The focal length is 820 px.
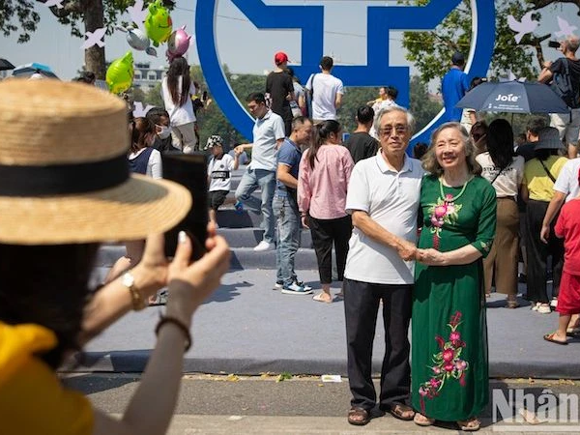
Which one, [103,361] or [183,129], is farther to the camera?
[183,129]

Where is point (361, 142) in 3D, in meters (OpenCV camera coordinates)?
(0.72, -0.76, 8.35)

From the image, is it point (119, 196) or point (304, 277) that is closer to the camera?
point (119, 196)

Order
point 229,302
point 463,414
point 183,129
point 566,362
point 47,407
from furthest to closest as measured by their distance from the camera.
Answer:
point 183,129 → point 229,302 → point 566,362 → point 463,414 → point 47,407

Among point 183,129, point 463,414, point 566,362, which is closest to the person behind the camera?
point 463,414

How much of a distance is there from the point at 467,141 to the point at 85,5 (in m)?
14.0

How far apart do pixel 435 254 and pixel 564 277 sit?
2175mm

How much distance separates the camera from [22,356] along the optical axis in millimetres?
1284

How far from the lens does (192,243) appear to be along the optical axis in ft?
6.00

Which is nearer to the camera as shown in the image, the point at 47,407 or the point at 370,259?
the point at 47,407

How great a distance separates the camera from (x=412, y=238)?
5.12m

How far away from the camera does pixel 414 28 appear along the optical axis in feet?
44.5

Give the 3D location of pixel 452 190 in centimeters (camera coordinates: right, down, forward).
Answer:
(99, -16, 501)

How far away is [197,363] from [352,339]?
146 centimetres

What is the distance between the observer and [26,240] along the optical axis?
1.32 meters

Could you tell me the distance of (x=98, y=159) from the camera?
4.76 feet

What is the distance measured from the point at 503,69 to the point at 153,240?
81.2 ft

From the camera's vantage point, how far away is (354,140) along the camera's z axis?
330 inches

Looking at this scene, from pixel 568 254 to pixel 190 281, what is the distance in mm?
5406

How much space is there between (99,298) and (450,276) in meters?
3.35

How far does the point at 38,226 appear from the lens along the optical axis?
135 centimetres

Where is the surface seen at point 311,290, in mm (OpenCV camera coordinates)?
(225, 758, 8527)

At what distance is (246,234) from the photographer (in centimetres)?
1026
